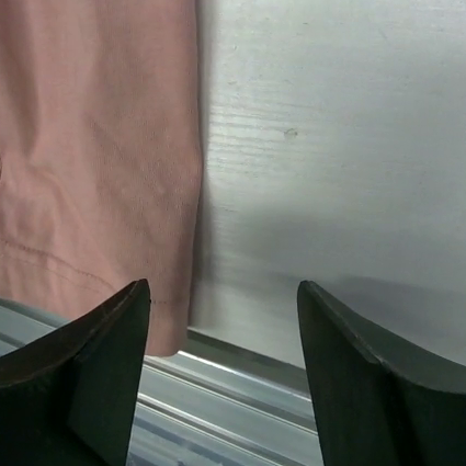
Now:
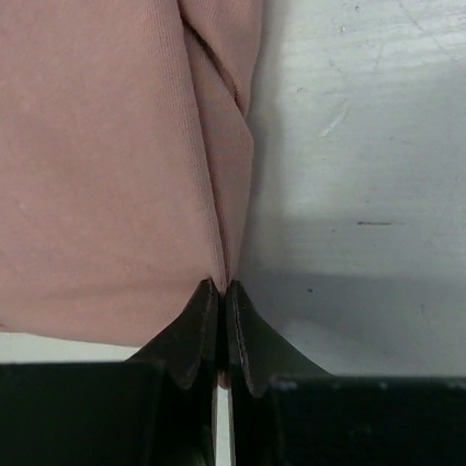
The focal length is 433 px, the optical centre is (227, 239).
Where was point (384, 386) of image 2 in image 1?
on the gripper
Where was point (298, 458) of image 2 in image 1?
on the gripper
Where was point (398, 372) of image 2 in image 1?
on the gripper
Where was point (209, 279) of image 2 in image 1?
moved
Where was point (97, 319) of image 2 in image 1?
out of view
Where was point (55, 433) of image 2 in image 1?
on the gripper
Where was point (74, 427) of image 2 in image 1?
on the gripper
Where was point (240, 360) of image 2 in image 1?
on the gripper
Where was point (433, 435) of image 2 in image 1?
on the gripper
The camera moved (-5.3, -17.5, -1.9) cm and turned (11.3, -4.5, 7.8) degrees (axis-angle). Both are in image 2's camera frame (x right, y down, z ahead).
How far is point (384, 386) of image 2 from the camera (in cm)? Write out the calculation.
Same point in image 1: it moves with the camera, so can't triangulate
Depth ~ 3.3 cm
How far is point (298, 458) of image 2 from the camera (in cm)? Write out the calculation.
Same point in image 1: it moves with the camera, so can't triangulate
Depth ~ 3.0 cm
